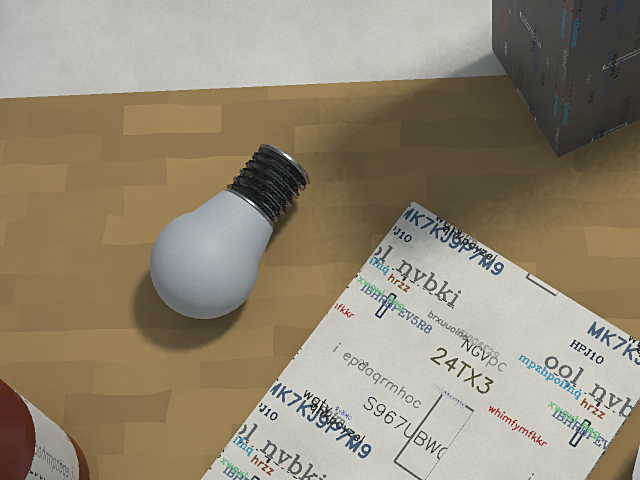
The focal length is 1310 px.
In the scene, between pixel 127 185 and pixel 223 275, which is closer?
pixel 223 275

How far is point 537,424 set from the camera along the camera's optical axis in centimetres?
49.0

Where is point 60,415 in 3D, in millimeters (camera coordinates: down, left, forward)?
(70, 104, 525)

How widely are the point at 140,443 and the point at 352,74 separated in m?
0.182

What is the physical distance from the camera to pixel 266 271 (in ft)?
1.766

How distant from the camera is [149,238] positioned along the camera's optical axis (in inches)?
21.67

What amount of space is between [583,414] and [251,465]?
126mm

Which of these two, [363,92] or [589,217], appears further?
[363,92]

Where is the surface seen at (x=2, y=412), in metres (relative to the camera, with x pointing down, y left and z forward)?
(0.058, 0.106, 0.438)

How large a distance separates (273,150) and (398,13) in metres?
0.101

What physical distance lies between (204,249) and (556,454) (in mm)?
152

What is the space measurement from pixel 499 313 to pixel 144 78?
193 millimetres

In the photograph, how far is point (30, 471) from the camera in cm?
44.9

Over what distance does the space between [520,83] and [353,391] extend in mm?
148

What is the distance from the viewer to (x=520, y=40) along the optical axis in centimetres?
51.5

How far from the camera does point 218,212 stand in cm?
51.0

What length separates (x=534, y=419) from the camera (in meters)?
0.491

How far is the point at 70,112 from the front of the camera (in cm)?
57.8

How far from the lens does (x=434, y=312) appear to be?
51.2 cm

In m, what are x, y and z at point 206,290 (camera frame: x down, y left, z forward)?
(0.019, 0.043, 0.500)

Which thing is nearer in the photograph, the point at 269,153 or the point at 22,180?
the point at 269,153
